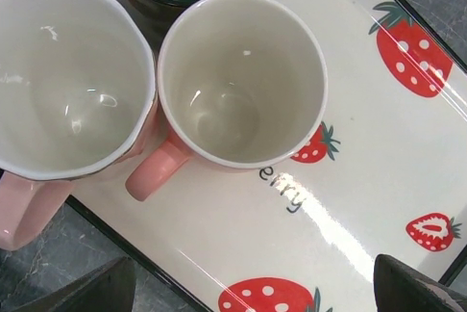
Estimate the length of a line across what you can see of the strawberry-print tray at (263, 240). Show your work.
True size: about 26.9 cm
Edges: (203, 311), (433, 33)
Size in pixels = sqrt((433 - 203)^2 + (311 - 33)^2) = 361 px
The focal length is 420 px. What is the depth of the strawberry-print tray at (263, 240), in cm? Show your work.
Depth = focal length * true size / size in pixels = 420 * 26.9 / 361 = 31.3 cm
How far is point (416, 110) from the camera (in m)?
0.32
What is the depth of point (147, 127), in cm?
18.9
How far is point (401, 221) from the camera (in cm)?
32.1
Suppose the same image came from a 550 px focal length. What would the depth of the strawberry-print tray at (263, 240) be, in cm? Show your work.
Depth = focal length * true size / size in pixels = 550 * 26.9 / 361 = 41.0 cm
